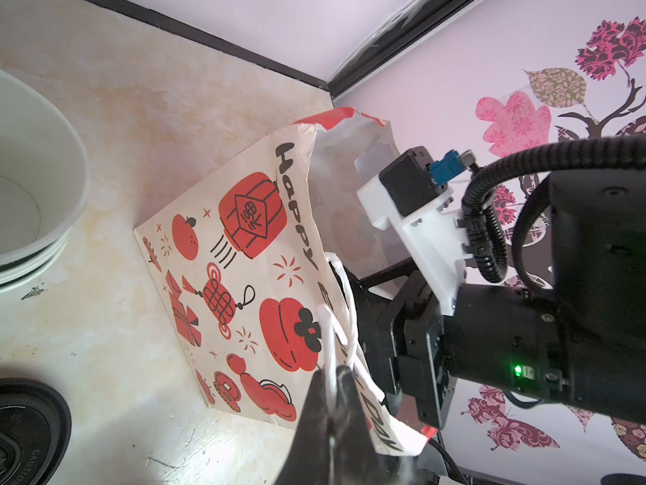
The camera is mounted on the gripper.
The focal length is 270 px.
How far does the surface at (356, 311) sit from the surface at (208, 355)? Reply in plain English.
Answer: approx 170 mm
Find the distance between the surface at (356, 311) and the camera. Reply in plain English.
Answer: Roughly 179 mm from the viewpoint.
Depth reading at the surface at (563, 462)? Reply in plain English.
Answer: About 582 mm.
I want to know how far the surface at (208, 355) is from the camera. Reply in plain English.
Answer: 268 mm from the camera.
